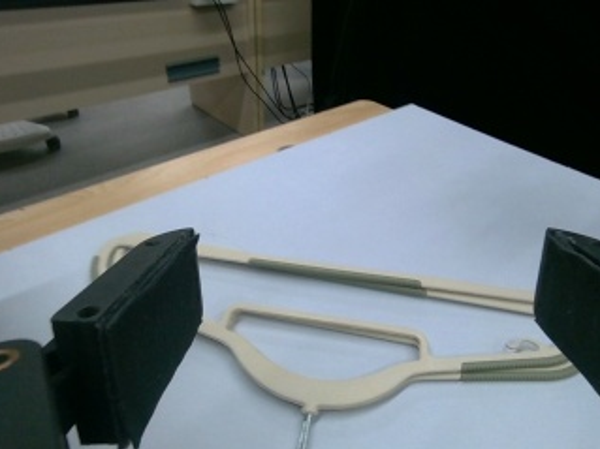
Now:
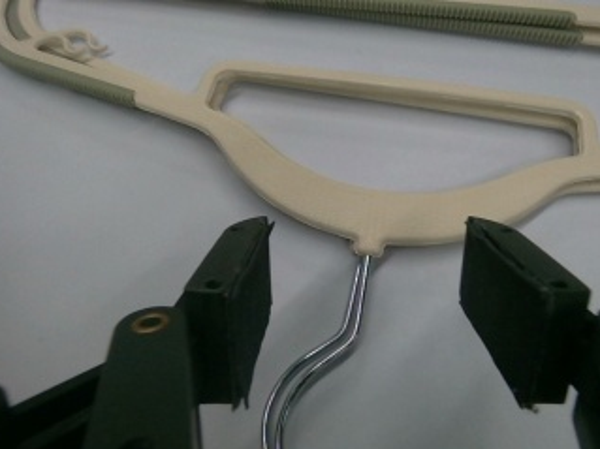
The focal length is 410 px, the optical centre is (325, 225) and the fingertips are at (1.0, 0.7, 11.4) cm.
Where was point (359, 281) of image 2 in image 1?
[305, 430]
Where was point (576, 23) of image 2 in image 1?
[422, 286]
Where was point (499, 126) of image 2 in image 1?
[381, 342]
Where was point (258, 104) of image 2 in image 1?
[252, 326]
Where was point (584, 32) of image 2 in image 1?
[427, 290]
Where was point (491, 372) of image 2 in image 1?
out of view
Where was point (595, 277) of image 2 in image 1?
[427, 427]
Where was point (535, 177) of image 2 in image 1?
[396, 372]
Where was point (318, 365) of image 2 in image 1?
out of view
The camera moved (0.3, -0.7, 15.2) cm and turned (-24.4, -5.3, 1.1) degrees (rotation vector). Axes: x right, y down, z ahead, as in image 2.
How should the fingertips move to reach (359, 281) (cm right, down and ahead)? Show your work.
Same point in image 1: (305, 430)
Lens distortion: small
With the camera's turn undone = (305, 430) rotated by (24.4, 5.3, -1.1) degrees = (346, 240)
Shift in y = 240 - 281 = -41 px
Pixels from centre = 240 - 225 = 15 px
Depth = (focal length * move down - pixels from centre * move ahead) / shift = (410 * (-0.7) - 15 * 15.2) / (-41) = (-287 - 228) / (-41) = -515 / (-41) = 12.6 cm
Right of the camera = (x - centre x) * depth / focal length = (359 - 325) * 12.6 / 410 = 1.0 cm
Down from the camera = (y - centre y) * depth / focal length = (281 - 225) * 12.6 / 410 = 1.7 cm
Offset = (right, down, depth) - fingertips = (1.0, 1.7, 12.6) - (1.0, 0.7, 11.4) = (0.0, 1.0, 1.2) cm
Would closing now pinch that exact spot? maybe
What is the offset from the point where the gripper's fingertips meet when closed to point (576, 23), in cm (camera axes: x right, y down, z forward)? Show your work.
Same point in image 1: (422, 286)
Lens distortion: small
With the camera's turn undone = (422, 286) rotated by (24.4, 5.3, -1.1) degrees = (467, 105)
Shift in x = 467 - 576 = -109 px
Pixels from centre = 467 - 325 = 142 px
Depth = (focal length * move right - pixels from centre * move ahead) / shift = (410 * 0.3 - 142 * 15.2) / (-109) = (123 - 2158.4) / (-109) = -2035.4 / (-109) = 18.7 cm
Right of the camera ~ 11.6 cm
Down from the camera ~ -9.4 cm
Offset = (right, down, depth) - fingertips = (11.6, -9.4, 18.7) - (1.0, 0.7, 11.4) = (10.6, -10.1, 7.3) cm
Would closing now pinch that exact spot? no
